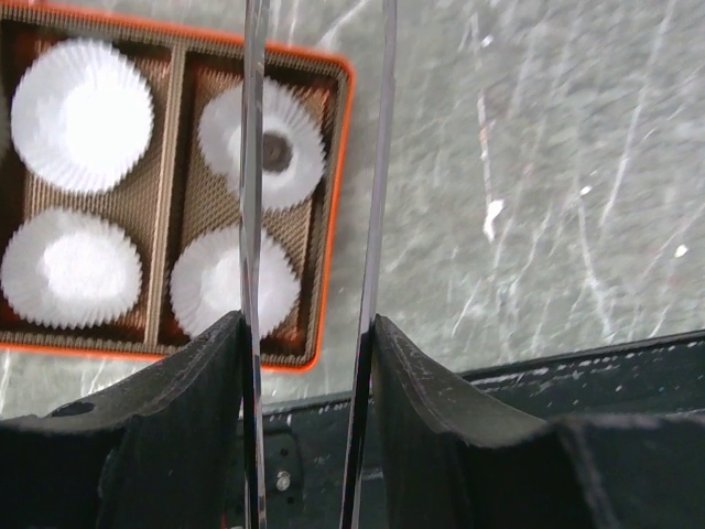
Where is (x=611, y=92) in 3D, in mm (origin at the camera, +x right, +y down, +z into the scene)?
(207, -138, 390)

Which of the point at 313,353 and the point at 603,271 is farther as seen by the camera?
the point at 603,271

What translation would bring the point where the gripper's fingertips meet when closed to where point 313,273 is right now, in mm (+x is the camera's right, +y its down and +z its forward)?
(-13, -12, 173)

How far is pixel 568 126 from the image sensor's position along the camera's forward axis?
1.264 feet

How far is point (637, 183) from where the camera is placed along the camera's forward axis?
0.403 metres

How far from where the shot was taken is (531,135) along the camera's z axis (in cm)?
38.0

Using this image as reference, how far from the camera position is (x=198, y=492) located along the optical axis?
0.311 ft

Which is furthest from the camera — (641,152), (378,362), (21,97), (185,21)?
(641,152)

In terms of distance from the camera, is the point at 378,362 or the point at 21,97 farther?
the point at 21,97

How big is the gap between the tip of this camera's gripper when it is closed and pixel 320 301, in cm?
16.0

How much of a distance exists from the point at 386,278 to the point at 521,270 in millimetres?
113

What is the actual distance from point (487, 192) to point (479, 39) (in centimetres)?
11.5

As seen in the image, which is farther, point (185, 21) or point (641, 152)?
point (641, 152)

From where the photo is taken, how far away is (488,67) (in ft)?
1.204

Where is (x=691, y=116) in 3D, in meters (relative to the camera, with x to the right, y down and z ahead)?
(0.281, -0.123, 0.406)

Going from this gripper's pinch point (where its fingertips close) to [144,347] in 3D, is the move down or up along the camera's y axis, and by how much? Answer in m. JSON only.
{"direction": "down", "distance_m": 0.034}

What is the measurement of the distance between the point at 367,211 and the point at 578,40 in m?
0.215

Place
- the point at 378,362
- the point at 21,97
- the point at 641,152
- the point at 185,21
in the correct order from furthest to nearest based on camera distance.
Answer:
the point at 641,152
the point at 185,21
the point at 21,97
the point at 378,362

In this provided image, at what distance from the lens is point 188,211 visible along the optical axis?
0.317m

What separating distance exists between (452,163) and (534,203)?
0.077 metres

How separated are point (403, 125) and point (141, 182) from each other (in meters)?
0.192

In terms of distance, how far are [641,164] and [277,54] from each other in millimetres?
310

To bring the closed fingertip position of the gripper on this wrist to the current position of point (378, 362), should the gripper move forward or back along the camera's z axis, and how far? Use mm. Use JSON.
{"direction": "back", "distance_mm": 21}

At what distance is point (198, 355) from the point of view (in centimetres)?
10.2

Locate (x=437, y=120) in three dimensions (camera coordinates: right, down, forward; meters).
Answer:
(0.064, -0.109, 0.364)

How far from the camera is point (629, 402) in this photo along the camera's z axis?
423 millimetres

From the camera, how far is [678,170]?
0.409 metres
